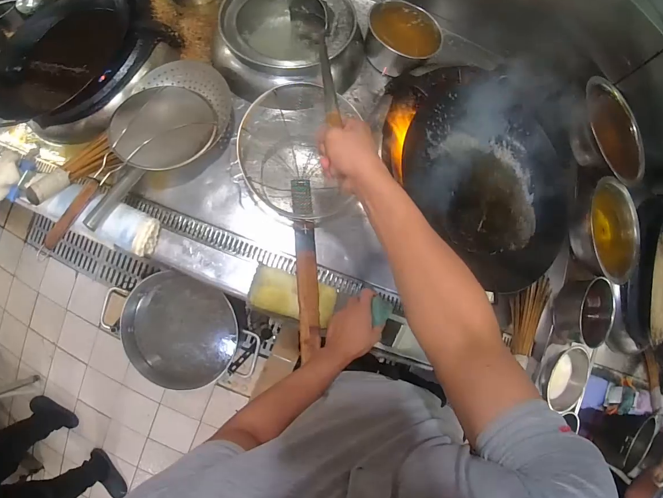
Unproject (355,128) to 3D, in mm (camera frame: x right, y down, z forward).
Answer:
(36, -159, 452)

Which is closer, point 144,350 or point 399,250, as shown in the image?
point 399,250

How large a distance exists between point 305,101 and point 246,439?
2.061 feet

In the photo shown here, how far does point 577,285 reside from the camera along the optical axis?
75.3 centimetres

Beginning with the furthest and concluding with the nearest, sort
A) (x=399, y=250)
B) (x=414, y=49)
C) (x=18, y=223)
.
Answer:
(x=18, y=223) > (x=414, y=49) > (x=399, y=250)

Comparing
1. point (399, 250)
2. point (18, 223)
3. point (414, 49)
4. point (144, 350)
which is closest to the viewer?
point (399, 250)

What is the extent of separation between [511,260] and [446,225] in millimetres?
190

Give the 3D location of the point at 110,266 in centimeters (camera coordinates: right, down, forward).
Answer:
(-97.7, 9.2, 135.6)

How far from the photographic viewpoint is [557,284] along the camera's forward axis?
80.1cm

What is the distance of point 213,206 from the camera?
760mm

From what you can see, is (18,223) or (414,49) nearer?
(414,49)

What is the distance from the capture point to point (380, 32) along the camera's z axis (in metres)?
0.725

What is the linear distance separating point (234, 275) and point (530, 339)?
0.701 meters

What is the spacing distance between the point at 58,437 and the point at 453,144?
6.602 feet

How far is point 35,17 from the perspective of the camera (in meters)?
0.588

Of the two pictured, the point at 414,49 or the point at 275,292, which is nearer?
the point at 275,292

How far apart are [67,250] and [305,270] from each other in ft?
4.383

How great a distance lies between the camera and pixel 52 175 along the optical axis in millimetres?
557

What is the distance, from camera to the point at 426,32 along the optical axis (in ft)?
2.453

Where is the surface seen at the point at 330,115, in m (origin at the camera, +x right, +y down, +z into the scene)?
(0.004, -0.206, 0.524)

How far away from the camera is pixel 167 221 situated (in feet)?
2.421

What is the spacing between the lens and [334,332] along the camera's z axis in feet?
2.049

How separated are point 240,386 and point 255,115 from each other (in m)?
1.127
